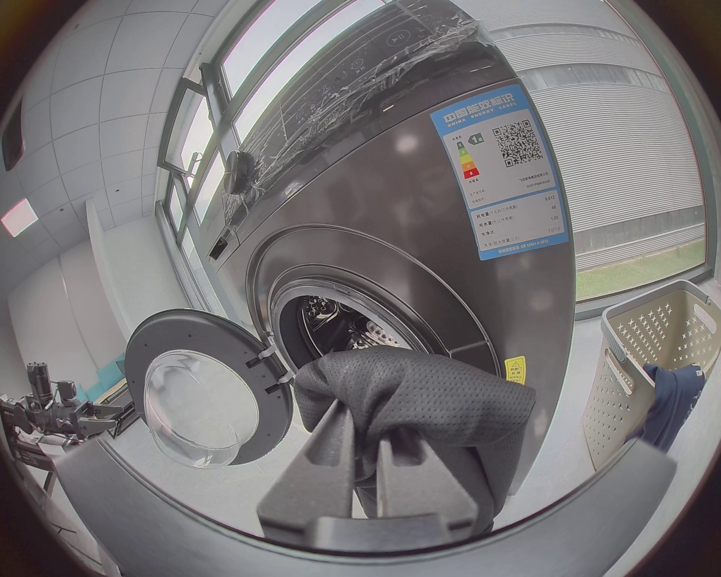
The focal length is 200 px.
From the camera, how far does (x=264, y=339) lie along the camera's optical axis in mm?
412

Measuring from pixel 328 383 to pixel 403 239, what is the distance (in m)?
0.119

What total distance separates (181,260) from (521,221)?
4.423 metres

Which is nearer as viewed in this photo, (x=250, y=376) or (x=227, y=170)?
(x=227, y=170)

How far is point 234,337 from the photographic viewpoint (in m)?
0.355

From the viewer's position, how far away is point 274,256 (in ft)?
0.849

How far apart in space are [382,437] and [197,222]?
10.183 ft

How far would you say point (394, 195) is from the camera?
0.459 feet

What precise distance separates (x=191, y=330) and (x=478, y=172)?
0.507m

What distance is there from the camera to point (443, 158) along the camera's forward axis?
0.111 m

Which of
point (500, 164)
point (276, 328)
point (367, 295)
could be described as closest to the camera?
point (500, 164)

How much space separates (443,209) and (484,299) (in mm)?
76

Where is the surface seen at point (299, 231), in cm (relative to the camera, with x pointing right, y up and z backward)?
(-6.8, 6.3, -20.8)

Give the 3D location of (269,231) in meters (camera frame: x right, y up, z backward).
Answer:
(-0.118, 0.072, -0.233)

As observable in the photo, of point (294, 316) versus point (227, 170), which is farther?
point (294, 316)

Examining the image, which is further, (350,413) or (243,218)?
(243,218)

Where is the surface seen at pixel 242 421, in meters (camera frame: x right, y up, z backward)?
(-0.271, -0.308, -0.350)

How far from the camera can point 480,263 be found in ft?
0.423

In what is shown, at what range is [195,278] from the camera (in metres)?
2.885

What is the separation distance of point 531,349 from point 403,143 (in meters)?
0.195

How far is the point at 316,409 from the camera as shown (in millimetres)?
88

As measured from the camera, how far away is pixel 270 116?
0.522ft

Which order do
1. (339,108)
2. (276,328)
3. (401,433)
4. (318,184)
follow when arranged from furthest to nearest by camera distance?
1. (276,328)
2. (318,184)
3. (339,108)
4. (401,433)
